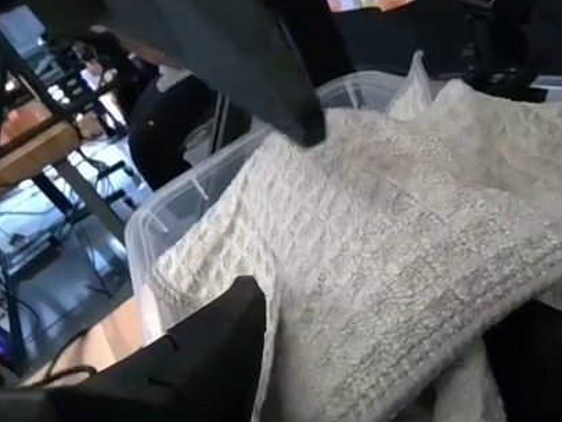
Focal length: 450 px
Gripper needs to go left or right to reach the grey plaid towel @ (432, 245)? right
